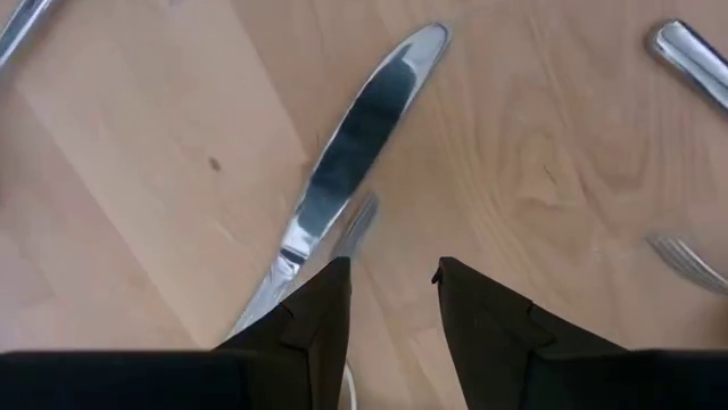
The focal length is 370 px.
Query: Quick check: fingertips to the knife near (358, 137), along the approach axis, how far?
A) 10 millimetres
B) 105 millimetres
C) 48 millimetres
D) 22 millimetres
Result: C) 48 millimetres
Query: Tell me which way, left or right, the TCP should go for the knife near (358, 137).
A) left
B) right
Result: A) left
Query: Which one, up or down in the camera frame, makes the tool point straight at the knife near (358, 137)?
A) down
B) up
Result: B) up
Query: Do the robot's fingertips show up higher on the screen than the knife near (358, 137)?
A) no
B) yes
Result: A) no
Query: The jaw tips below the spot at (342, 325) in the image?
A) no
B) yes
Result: A) no
